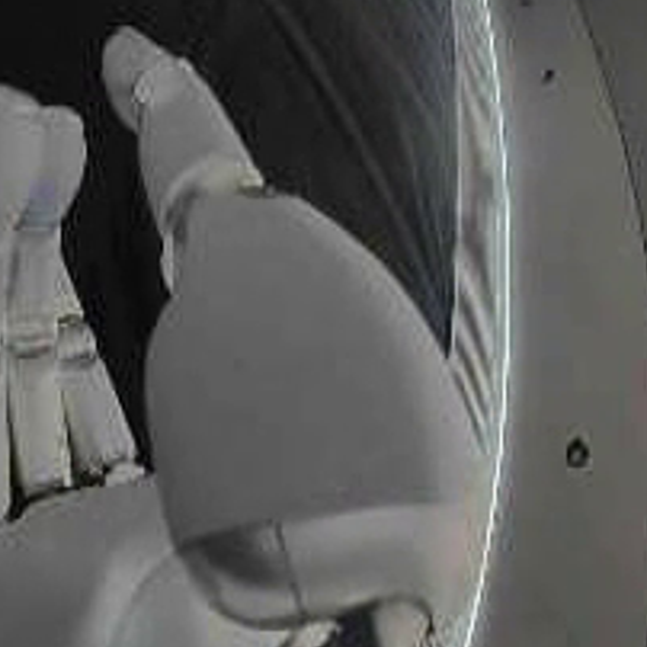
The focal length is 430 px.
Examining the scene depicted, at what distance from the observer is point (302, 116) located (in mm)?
1037

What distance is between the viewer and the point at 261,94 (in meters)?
0.899

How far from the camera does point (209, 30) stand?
0.760 metres

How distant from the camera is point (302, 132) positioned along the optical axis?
103.4cm

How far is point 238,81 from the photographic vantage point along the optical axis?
2.737 ft

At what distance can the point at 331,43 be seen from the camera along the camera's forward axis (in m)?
1.196

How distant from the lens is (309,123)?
1.061 m
